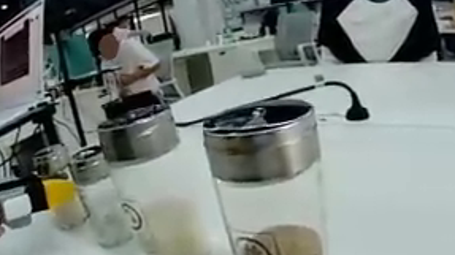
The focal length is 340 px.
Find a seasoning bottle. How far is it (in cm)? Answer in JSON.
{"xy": [263, 146], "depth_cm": 13.9}
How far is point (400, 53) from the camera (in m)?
1.107
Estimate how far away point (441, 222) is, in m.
0.241
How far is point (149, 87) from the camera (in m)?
2.301
